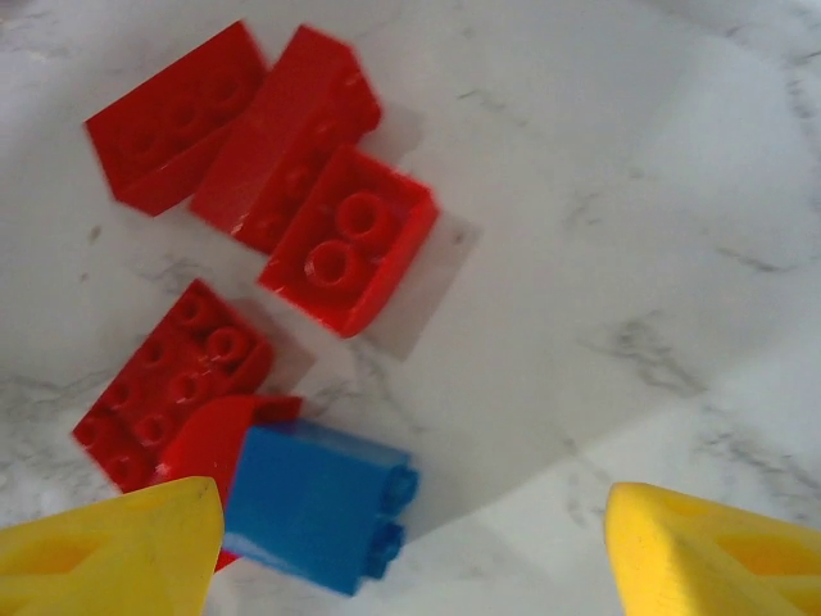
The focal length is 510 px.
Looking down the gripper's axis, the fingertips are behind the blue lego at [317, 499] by 2.3 cm.
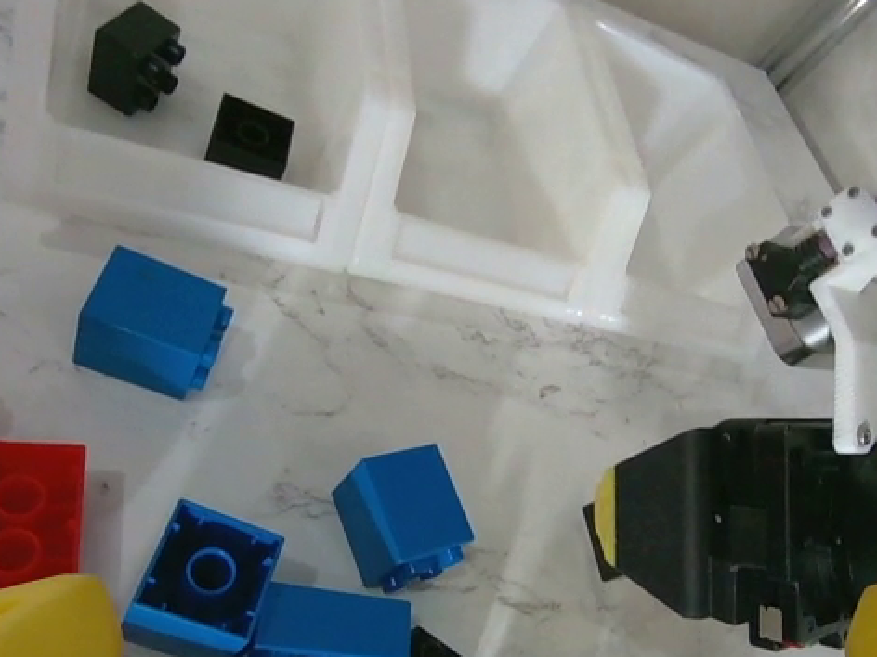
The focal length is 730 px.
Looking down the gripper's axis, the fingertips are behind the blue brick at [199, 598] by 7.4 cm.
